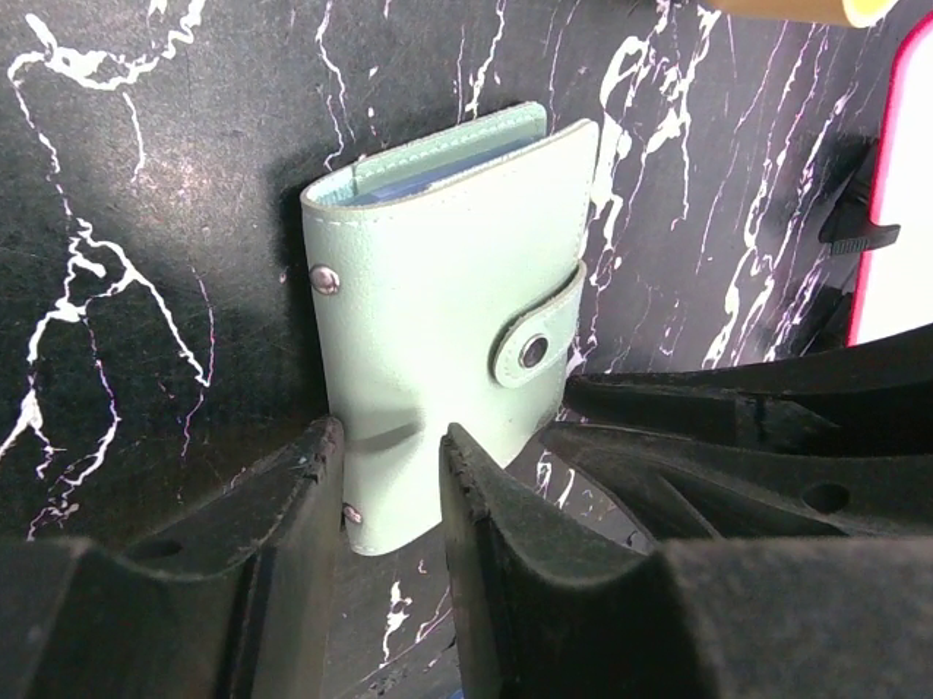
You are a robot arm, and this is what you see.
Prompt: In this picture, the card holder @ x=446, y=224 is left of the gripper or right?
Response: right

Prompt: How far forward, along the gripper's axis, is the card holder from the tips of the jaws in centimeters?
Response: 1.9 centimeters

